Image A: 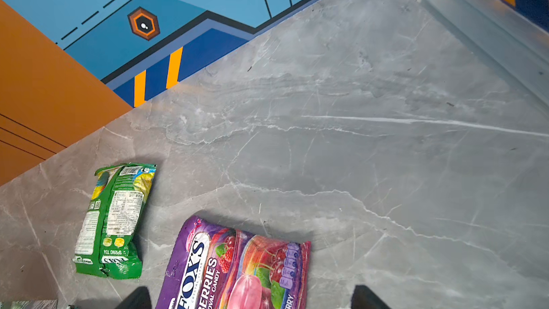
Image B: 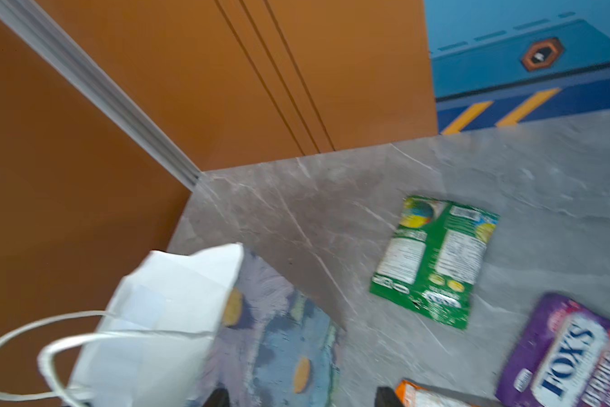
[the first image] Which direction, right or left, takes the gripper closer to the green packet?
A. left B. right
A. left
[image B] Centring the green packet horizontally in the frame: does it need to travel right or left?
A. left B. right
A. left
